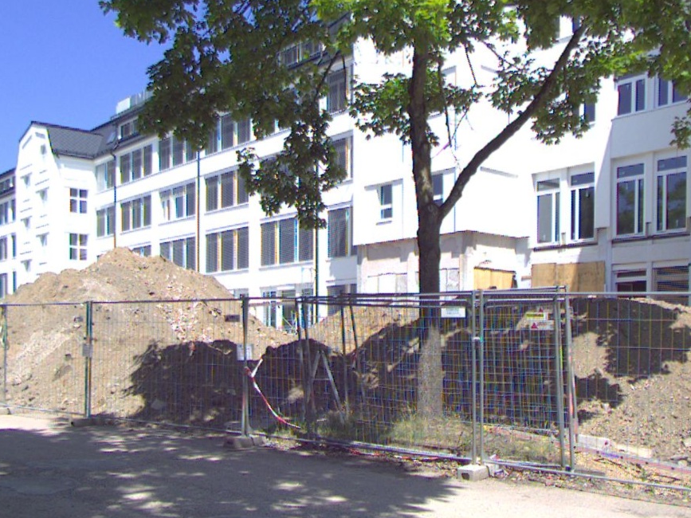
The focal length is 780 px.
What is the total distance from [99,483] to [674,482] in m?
5.99

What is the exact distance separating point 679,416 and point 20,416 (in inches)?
416

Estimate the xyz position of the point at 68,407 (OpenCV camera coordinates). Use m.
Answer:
(-5.31, 2.71, 14.51)

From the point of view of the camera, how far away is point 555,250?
35.2 m

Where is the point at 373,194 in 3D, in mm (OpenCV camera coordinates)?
(1317, -2911, 38655)

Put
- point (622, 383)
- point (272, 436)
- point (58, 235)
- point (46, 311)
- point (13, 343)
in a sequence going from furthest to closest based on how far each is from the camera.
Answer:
point (58, 235), point (46, 311), point (13, 343), point (622, 383), point (272, 436)

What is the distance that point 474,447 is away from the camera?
29.2 feet

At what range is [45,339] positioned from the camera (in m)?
19.2

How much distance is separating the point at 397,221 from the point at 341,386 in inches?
1008

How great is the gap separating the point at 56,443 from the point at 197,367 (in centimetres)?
422

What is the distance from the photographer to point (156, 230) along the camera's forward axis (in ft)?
200

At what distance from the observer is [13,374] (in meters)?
17.4

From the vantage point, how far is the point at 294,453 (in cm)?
951

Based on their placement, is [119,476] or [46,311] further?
[46,311]

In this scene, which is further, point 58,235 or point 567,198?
point 58,235

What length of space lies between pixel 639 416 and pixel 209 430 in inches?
251

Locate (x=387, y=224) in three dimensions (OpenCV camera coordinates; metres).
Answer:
(1.96, -1.51, 37.71)

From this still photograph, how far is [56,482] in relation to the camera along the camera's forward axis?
24.6ft

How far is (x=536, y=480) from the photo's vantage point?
8323 millimetres

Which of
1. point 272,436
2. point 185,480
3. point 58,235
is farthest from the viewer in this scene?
point 58,235

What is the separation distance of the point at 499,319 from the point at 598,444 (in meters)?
4.96

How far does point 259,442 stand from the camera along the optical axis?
10.4m

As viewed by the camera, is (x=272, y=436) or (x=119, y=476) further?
(x=272, y=436)
